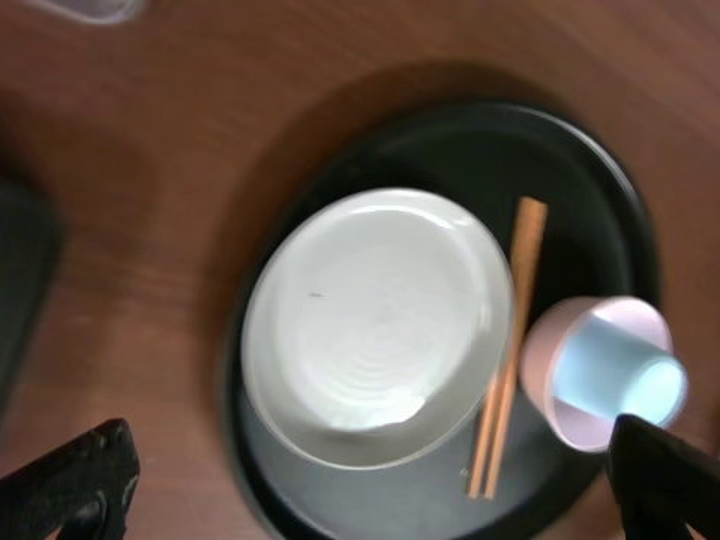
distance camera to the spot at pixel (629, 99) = 38 cm
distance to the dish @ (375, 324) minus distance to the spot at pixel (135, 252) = 6 cm
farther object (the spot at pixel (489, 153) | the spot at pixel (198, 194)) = the spot at pixel (489, 153)
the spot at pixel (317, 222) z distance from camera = 29 cm
